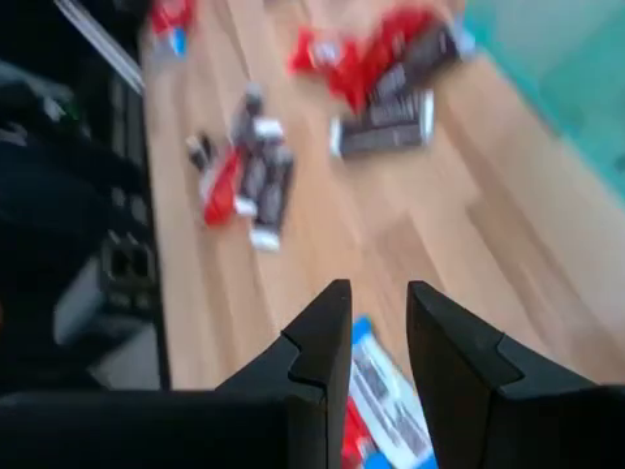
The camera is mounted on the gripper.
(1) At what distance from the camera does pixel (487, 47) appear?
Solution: The depth is 21.8 centimeters.
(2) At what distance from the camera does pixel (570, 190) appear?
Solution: The depth is 17.8 centimeters.
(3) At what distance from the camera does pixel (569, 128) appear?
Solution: The depth is 18.2 centimeters.
